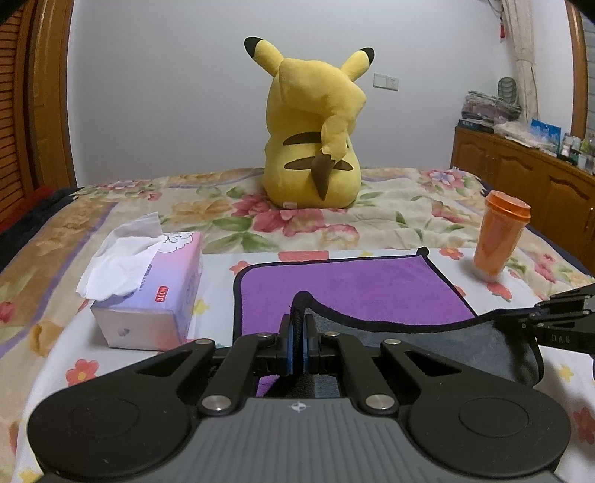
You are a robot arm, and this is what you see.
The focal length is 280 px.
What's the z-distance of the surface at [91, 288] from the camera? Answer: Roughly 20.5 cm from the viewpoint.
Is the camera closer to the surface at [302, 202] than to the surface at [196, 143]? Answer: Yes
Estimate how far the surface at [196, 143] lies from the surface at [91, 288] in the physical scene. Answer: I get 146.2 cm.
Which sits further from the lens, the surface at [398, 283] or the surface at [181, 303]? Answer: Farther: the surface at [398, 283]
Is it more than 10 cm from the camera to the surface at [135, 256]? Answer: Yes
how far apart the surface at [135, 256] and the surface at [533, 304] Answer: Just about 57.1 cm.
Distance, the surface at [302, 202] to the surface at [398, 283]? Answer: That's roughly 32.0 cm.
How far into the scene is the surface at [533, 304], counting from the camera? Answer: It's about 32.9 cm away.
